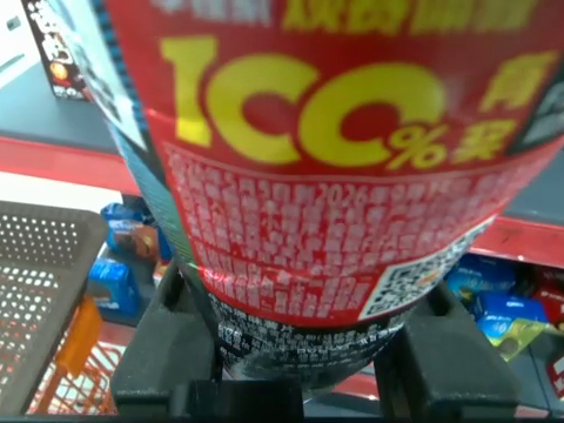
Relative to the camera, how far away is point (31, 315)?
0.389 m

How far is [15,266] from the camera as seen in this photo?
42.2cm

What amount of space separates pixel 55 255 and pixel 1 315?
78mm

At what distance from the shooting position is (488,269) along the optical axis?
70.5 cm

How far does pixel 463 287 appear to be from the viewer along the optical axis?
0.717m

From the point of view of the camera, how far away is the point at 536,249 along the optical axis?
0.392 m

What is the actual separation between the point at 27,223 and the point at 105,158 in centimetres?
11.0

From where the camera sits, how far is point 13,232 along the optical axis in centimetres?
40.4

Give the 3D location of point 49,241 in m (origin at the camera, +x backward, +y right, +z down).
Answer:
(-0.405, -0.247, 0.032)

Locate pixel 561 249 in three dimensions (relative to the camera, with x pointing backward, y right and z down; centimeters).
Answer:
(-38.9, 26.8, 3.7)

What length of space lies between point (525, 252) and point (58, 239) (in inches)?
18.71

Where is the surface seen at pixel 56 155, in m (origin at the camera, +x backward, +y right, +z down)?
(-0.401, -0.236, -0.059)

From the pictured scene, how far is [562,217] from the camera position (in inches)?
15.35

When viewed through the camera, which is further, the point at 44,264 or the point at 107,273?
the point at 107,273

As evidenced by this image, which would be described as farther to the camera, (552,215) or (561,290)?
(561,290)

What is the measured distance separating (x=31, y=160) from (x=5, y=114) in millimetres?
69

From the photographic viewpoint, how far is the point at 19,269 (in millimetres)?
422

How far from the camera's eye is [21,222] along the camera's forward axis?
398 millimetres

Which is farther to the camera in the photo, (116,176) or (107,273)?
(107,273)

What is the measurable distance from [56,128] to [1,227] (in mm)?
121

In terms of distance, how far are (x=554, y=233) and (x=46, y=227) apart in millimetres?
504
